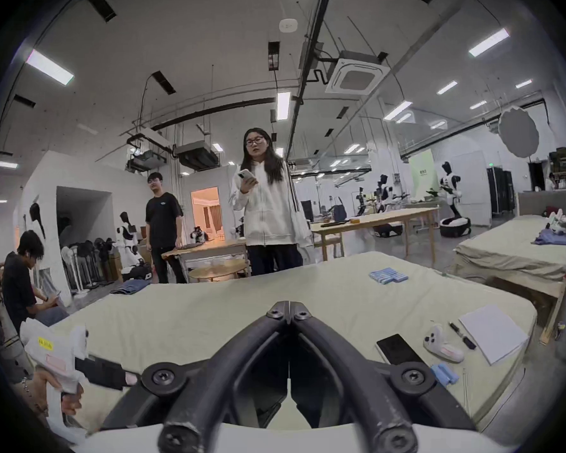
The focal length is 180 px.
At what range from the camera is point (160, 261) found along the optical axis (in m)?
2.003

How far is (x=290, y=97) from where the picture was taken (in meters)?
3.327

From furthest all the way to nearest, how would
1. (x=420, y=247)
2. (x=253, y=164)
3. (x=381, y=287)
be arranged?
(x=420, y=247), (x=253, y=164), (x=381, y=287)

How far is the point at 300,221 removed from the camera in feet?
3.994

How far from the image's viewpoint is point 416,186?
4353 millimetres

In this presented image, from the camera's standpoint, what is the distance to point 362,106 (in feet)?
16.071

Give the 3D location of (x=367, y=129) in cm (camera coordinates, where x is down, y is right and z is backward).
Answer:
(-395.2, 342.1, -618.3)

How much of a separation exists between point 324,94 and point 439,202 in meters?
5.635

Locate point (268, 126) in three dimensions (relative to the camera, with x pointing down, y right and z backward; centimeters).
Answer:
(-480.6, -71.3, -783.1)

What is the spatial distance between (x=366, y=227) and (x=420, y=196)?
157.67 inches

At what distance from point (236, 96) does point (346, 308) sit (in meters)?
6.844

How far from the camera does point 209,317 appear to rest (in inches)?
26.07

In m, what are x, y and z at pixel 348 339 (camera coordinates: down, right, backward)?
(0.325, 0.185, -0.433)

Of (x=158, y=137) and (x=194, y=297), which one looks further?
(x=158, y=137)

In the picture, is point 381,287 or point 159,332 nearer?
point 159,332

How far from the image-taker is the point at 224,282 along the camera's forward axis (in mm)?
1128

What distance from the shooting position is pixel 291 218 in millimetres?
1238

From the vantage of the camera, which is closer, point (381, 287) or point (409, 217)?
point (381, 287)

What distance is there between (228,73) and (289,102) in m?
2.470

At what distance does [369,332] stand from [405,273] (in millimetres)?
473

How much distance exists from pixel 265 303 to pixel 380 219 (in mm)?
1539

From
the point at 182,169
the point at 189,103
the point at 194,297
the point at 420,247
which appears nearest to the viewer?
the point at 194,297

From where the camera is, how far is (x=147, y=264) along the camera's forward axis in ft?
10.643
